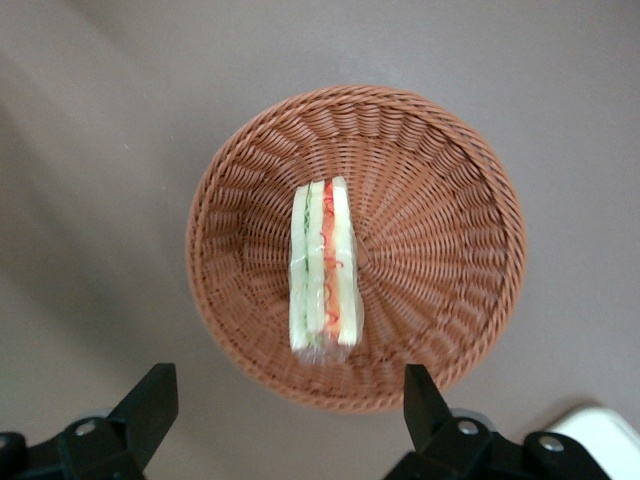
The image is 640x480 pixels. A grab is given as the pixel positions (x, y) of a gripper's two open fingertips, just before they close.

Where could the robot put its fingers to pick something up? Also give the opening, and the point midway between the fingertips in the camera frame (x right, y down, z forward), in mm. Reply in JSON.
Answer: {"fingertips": [[272, 296], [375, 287]], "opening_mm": 81, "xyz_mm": [1, 36, 302]}

